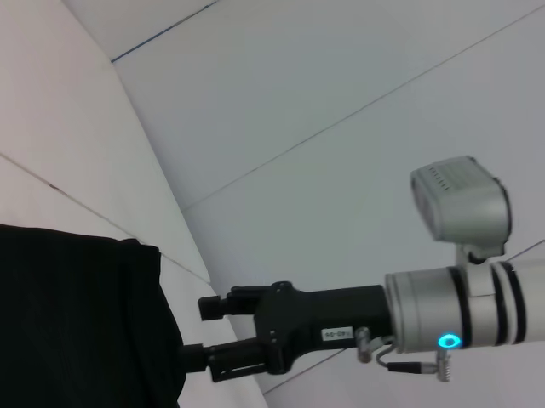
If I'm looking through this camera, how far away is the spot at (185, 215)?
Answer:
Its depth is about 0.964 m.
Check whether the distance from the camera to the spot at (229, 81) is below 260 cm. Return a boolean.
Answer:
true
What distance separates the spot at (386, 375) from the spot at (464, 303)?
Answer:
0.467 m
